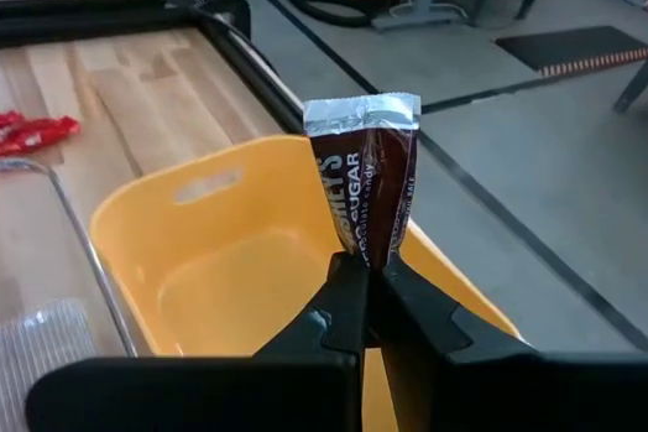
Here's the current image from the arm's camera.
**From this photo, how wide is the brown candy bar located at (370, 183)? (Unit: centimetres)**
2.2 centimeters

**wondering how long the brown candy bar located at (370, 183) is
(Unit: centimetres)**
3.8 centimeters

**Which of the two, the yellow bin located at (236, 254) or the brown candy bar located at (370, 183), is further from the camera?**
the yellow bin

